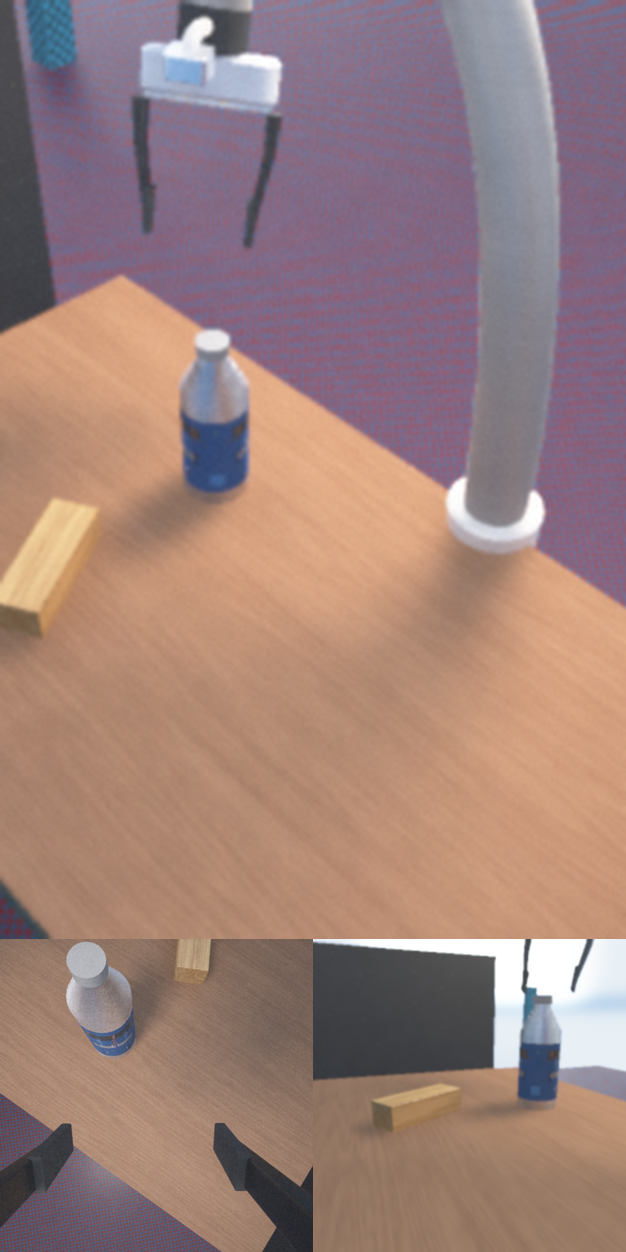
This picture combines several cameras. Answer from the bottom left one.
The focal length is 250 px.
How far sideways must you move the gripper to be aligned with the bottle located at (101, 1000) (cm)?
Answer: 3.9 cm to the left.
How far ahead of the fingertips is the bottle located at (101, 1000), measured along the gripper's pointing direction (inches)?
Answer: Close to 3.2 in.
